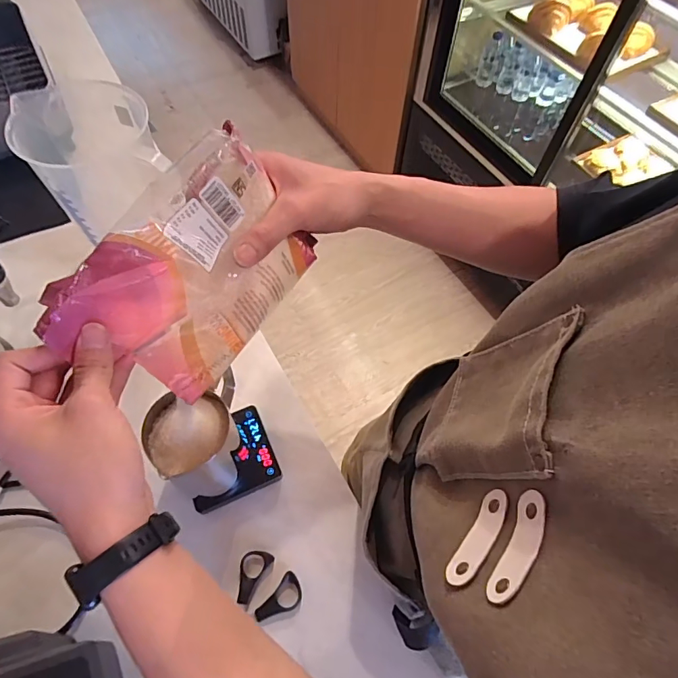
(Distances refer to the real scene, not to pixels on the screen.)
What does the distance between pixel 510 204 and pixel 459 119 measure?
121.8 cm

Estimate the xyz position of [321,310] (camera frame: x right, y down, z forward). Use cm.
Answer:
(-6.9, -10.8, 172.8)

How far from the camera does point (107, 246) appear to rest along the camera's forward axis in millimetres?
331

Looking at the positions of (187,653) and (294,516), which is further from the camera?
(294,516)

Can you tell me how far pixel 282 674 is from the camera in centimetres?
25.4

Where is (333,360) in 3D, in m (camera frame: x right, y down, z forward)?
(-0.018, 0.078, 1.590)

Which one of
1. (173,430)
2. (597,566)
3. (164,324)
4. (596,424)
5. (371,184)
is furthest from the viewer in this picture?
(173,430)

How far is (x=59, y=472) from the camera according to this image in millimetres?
253

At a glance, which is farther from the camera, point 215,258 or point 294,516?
point 294,516

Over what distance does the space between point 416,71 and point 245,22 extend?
1310mm

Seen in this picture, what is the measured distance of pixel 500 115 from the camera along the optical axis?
1.613 metres

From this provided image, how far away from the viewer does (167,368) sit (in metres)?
0.358

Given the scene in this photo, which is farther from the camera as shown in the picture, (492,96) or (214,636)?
(492,96)

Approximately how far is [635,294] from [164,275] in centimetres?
29.2

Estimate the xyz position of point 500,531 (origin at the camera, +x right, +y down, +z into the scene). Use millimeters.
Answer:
(96, 114, 267)

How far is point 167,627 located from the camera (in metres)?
0.244

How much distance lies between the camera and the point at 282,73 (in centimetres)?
238.0

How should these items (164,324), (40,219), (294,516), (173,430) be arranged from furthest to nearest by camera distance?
1. (40,219)
2. (294,516)
3. (173,430)
4. (164,324)

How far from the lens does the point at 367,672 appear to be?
1.429 feet

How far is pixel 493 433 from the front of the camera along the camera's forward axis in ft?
0.954

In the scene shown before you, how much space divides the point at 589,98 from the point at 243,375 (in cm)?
109.2

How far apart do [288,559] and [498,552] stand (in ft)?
0.945

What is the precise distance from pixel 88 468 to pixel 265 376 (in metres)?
0.332
